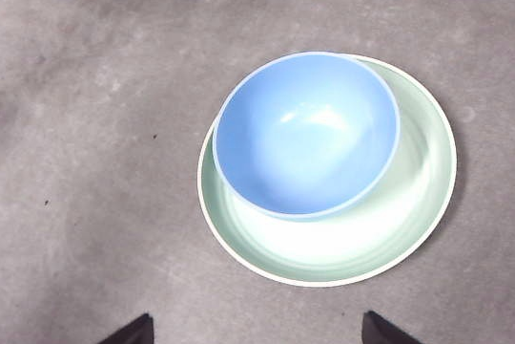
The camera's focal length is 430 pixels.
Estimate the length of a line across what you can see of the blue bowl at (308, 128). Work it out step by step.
Actual size ≈ 13.6 cm
Edges: (243, 198), (371, 70)
Size in pixels = √((371 − 243)² + (198 − 70)²) = 181 px
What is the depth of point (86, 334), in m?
0.362
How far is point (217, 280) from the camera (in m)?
0.353
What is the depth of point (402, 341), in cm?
10.1
